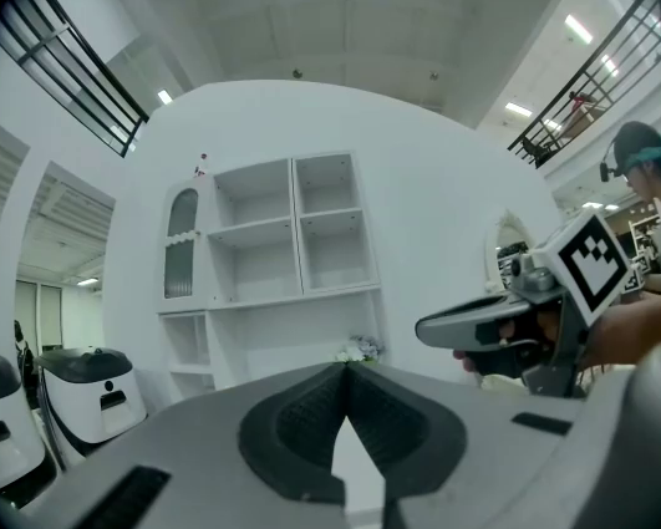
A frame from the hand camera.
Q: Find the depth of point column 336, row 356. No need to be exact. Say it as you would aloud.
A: six hundred ninety-two millimetres
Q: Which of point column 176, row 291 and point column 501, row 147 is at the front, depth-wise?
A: point column 176, row 291
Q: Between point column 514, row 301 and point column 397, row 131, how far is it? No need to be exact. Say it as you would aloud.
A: one thousand four hundred twenty-one millimetres
